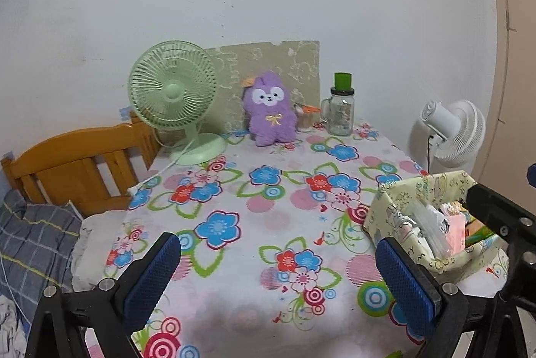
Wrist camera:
[request] From the camera's viewpoint, should the green lid be moved right or left to close the sideways gap to the green desk fan near (173, 79)?
[reply] left
[request] Looking at a see-through print of this image from the printed side, is the white fan near (460, 125) to the right or left of the green lid?
[reply] right
[request] Is there more horizontal room between the white fan near (460, 125) and the left edge of the photo than between it and the right edge?
[reply] yes
[request] After mirroring the image horizontally, which of the two has the smaller x coordinate, the green desk fan near (173, 79) or the purple plush toy?
[reply] the purple plush toy
